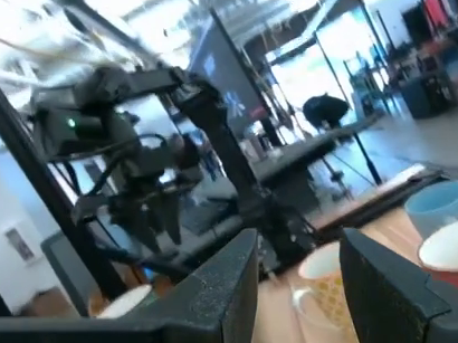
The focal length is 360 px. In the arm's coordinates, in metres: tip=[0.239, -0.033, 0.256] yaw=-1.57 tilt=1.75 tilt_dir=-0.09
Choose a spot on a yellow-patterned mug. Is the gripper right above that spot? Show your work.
Yellow-patterned mug: pixel (330, 293)
Going straight down, the gripper lands: below the picture
Offset right in the picture ≈ -0.027 m
Offset up in the picture ≈ 0.314 m
Picture right, in the arm's axes = (cos(yaw), sin(yaw)) = (cos(-1.57), sin(-1.57)) = (0.001, -1.000)
Picture up, in the arm's axes = (-sin(yaw), cos(yaw)) = (1.000, 0.001)
Move = offset right · picture right + offset up · picture up = -0.027 · (0.001, -1.000) + 0.314 · (1.000, 0.001) = (0.314, 0.027) m
Target = tip + move = (0.239, -0.033) + (0.314, 0.027) = (0.553, -0.006) m
Distance to move = √(0.314² + 0.027²) = 0.315 m
Lined up (within 0.02 m)? 0.315 ≥ 0.02, so no
